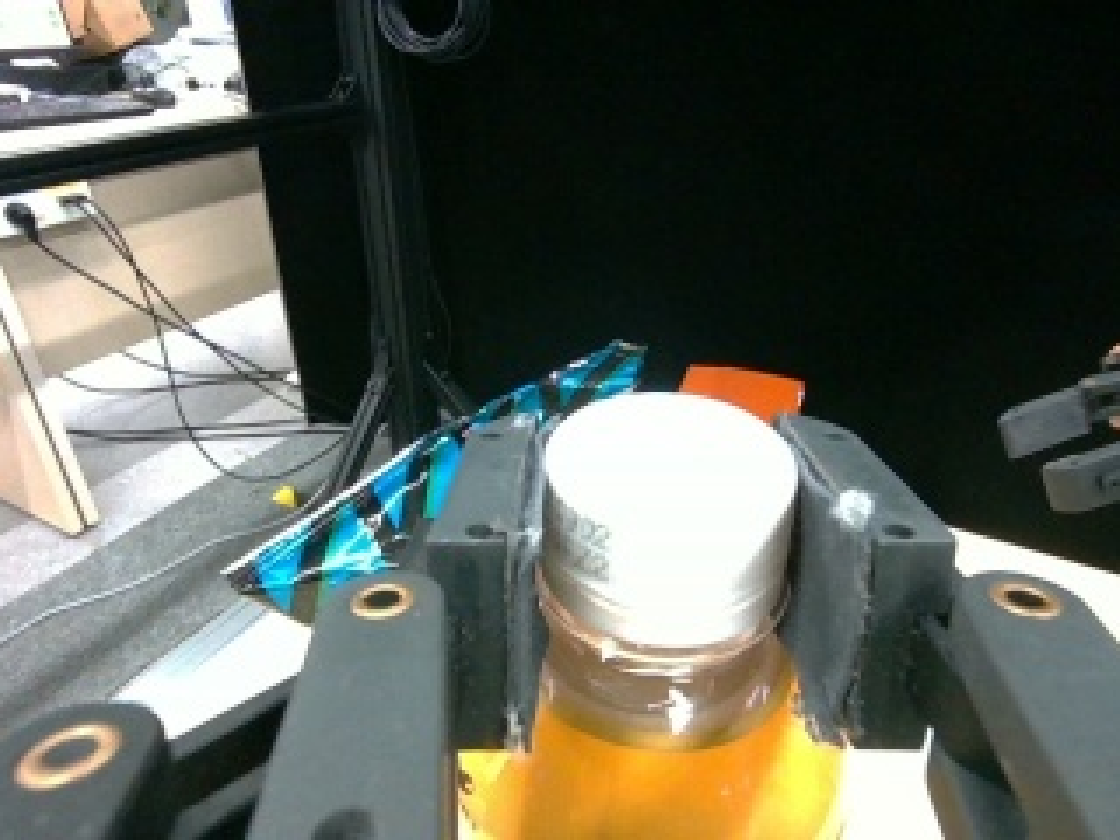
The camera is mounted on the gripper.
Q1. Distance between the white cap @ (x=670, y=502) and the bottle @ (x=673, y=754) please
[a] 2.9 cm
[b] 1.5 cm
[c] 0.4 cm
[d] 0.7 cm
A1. [a] 2.9 cm

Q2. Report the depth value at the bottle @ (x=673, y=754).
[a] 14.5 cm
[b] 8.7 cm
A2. [b] 8.7 cm

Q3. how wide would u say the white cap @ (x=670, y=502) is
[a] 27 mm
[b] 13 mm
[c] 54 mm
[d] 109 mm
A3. [a] 27 mm

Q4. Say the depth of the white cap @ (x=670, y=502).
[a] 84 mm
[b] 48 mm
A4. [a] 84 mm

